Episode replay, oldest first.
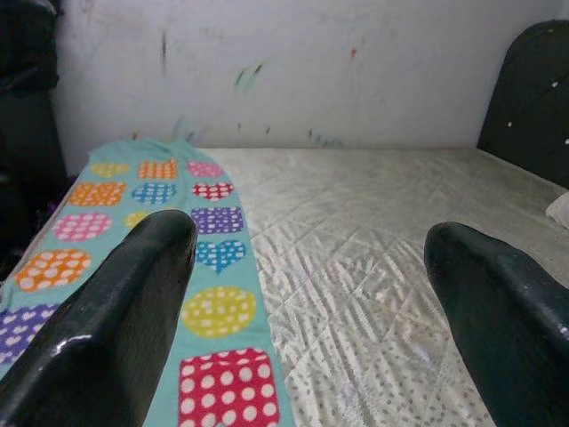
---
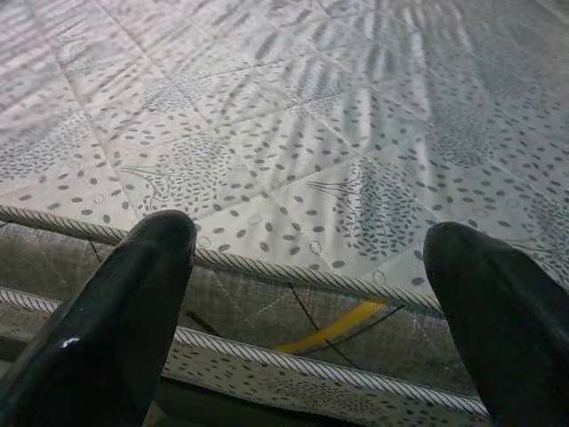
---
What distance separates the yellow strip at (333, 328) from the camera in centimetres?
22.9cm
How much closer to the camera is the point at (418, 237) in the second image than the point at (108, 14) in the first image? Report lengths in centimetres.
86.5cm
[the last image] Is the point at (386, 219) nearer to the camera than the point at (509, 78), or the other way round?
the point at (386, 219)
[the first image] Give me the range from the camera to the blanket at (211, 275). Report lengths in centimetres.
67.7cm
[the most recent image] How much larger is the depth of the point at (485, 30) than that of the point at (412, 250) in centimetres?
30.0cm
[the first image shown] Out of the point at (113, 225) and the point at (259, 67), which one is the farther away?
the point at (259, 67)
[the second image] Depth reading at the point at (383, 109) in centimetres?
36.9cm
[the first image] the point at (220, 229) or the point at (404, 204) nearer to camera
the point at (220, 229)
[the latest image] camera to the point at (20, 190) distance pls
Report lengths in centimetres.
27.1cm
